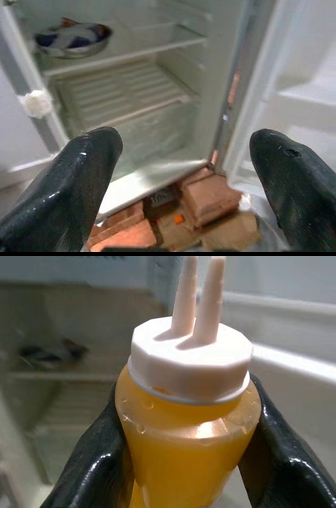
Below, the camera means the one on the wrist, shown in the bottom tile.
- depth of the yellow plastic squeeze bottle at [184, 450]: 5.6 cm
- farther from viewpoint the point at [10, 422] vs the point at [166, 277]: the point at [10, 422]
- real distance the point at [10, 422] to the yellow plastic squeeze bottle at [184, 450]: 64.5 cm
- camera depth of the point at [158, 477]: 6.5 cm
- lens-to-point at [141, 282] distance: 42.4 cm
